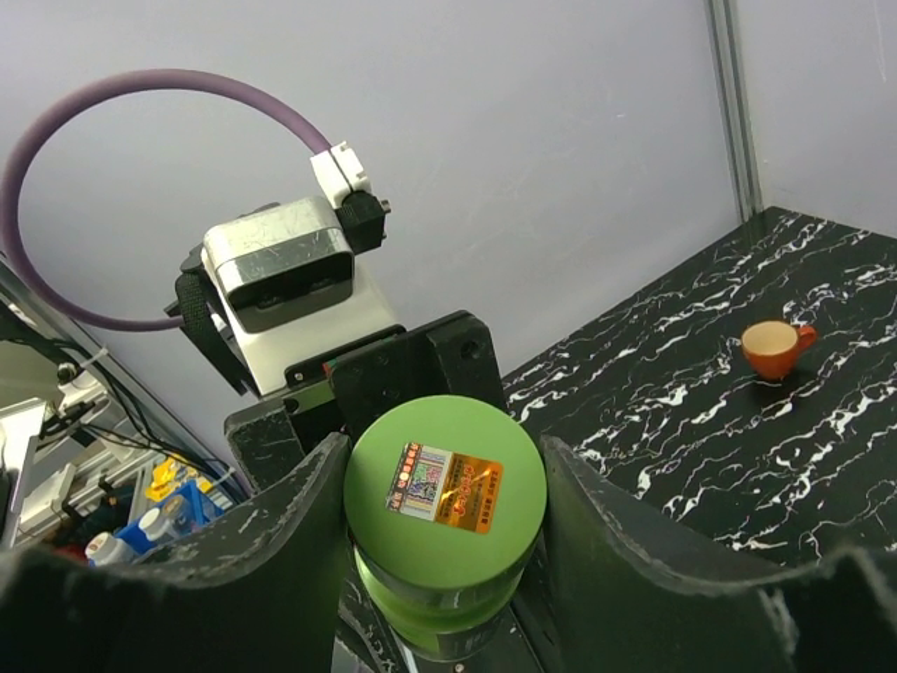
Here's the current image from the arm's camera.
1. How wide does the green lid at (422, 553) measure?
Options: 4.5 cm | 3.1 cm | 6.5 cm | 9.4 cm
4.5 cm
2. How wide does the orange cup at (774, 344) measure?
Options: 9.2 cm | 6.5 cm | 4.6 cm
6.5 cm
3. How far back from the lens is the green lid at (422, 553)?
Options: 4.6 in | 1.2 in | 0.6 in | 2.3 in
4.6 in
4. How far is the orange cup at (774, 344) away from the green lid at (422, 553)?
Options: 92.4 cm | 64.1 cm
64.1 cm
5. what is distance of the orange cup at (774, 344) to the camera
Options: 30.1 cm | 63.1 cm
63.1 cm
